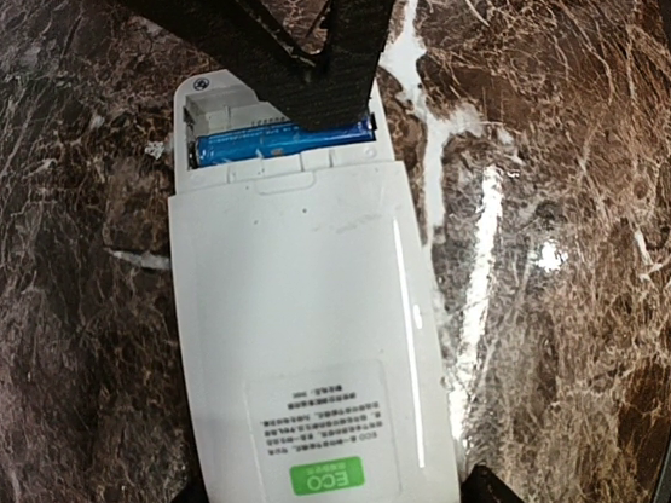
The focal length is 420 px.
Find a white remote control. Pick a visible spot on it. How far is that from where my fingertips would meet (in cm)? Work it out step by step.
Where the fingertips would meet: pixel (344, 492), depth ≈ 9.2 cm
White remote control: pixel (308, 343), depth ≈ 8.3 cm
Ahead = object depth - fingertip depth = 8.3 - 9.2 = -0.9 cm
Right of the fingertips ≈ -0.8 cm
Down from the fingertips ≈ -4.0 cm
Distance = √(ahead² + right² + down²) = √((-0.9)² + (-0.8)² + (-4.0)²) = 4.2 cm
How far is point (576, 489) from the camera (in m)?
0.097
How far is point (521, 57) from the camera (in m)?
0.112
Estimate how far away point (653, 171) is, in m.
0.108
